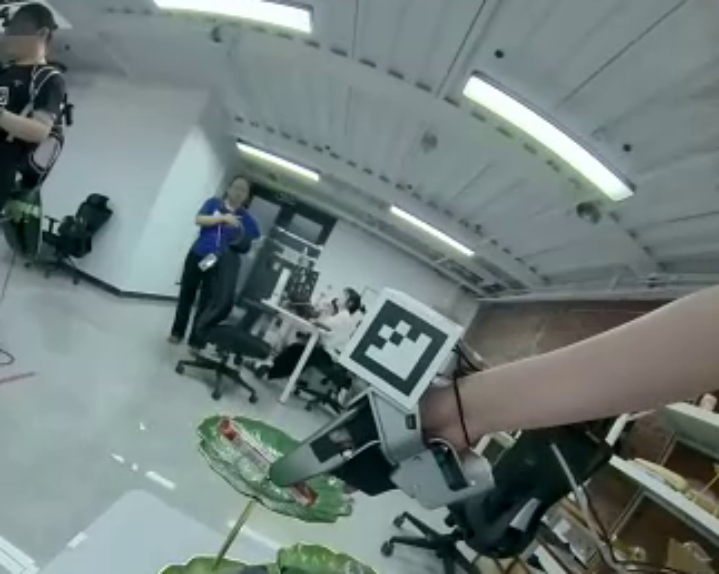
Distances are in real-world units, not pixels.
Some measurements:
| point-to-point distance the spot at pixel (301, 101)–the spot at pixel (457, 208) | 2.19 meters |
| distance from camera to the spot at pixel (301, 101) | 3.69 meters |
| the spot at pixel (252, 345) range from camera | 2.29 meters |
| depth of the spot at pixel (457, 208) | 4.48 meters |
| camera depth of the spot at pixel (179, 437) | 1.35 meters |
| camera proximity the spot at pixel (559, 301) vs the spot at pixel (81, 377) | the spot at pixel (81, 377) |
